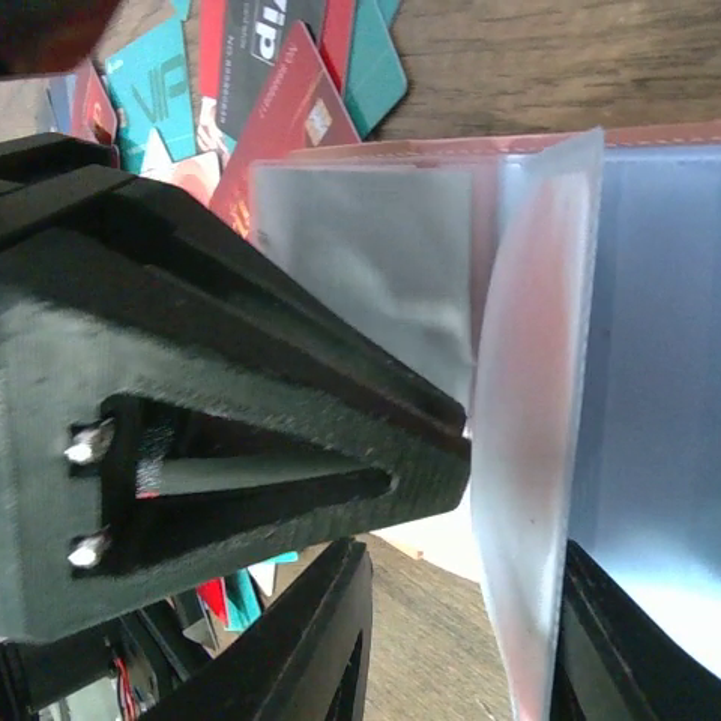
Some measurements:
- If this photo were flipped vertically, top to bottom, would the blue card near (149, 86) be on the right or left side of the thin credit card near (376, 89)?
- left
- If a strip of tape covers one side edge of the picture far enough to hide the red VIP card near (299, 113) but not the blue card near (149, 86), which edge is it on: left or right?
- right
